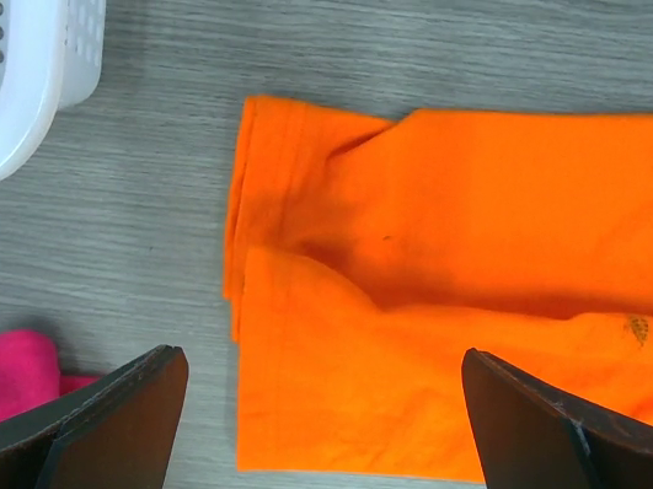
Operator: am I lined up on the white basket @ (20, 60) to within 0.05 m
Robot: No
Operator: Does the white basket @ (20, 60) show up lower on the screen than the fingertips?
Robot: No
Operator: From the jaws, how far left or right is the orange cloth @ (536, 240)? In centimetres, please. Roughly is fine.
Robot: 10 cm right
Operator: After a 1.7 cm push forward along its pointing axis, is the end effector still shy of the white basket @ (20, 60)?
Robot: Yes
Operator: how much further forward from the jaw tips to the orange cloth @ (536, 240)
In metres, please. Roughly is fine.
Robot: 0.08 m
